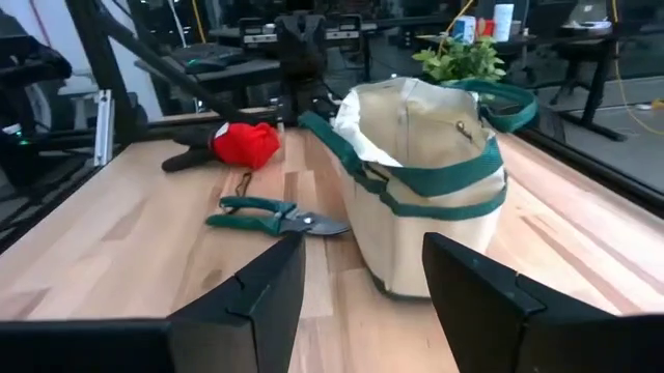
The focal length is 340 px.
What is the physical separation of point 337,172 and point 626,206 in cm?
36.3

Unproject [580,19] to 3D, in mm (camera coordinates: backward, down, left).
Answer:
(-2372, -1205, -1718)

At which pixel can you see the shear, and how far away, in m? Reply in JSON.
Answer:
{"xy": [259, 223], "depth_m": 0.380}

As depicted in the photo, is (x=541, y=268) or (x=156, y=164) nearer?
(x=541, y=268)

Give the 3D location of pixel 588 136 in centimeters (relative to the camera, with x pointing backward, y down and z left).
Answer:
(-296.5, -46.4, -222.0)

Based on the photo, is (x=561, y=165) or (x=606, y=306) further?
(x=561, y=165)

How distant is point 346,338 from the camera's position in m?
0.256

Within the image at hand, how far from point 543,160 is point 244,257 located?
0.457m

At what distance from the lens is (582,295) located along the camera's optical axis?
281 mm

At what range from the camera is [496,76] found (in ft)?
2.157

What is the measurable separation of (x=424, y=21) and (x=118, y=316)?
375.2 cm

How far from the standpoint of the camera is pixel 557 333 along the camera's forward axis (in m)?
0.051

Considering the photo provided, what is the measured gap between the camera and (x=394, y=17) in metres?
3.437

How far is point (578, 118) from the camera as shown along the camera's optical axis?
3.224m

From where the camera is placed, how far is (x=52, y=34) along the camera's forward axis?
2.598m

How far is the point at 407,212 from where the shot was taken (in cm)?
23.3

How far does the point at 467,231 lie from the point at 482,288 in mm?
173

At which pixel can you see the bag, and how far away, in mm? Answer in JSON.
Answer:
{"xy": [448, 245], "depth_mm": 94}
